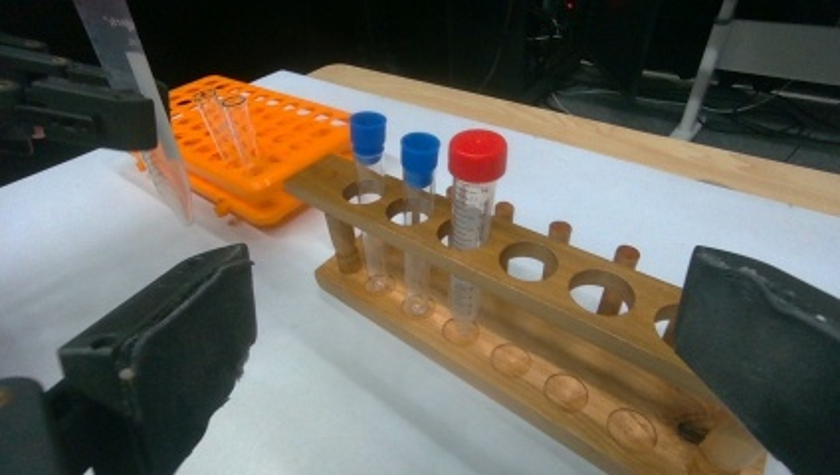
(1) the blue cap near (420,143) how wide
In inches, please.
Solution: 0.6 inches
